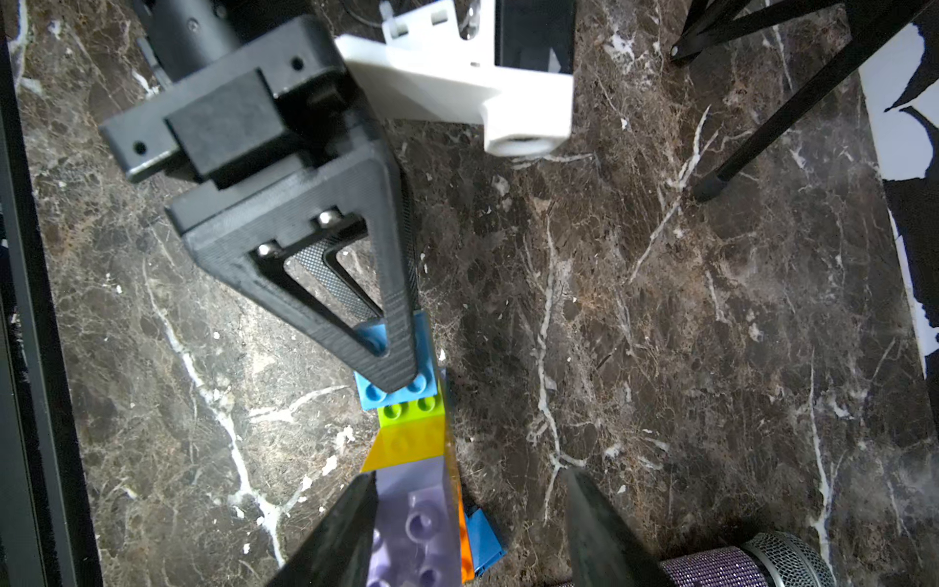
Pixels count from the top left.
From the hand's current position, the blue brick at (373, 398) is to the left.
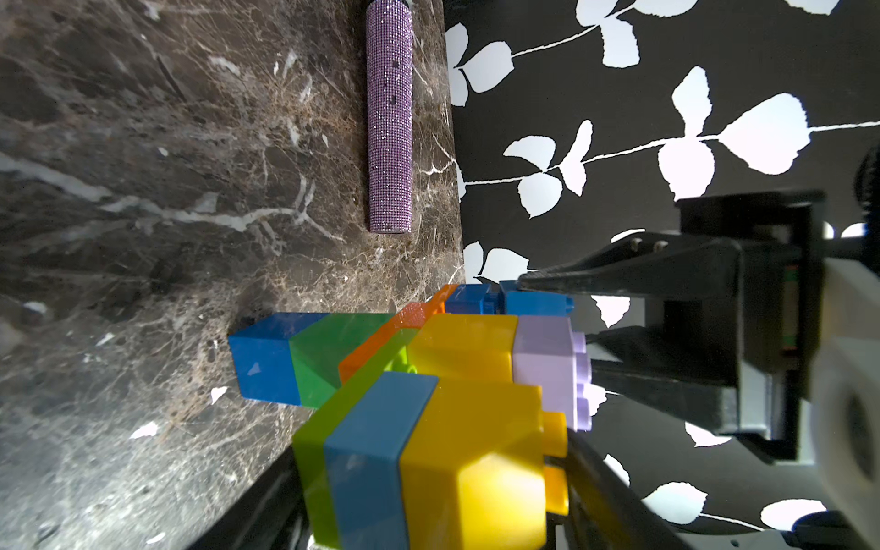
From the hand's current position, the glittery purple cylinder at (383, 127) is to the left.
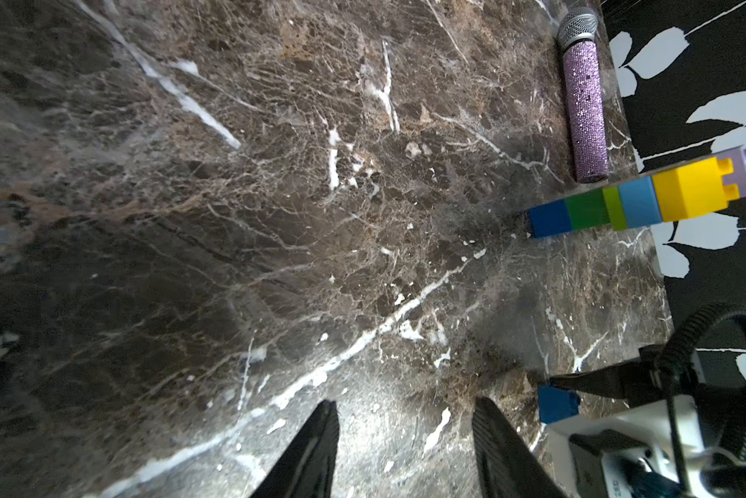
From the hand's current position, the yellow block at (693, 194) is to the right.
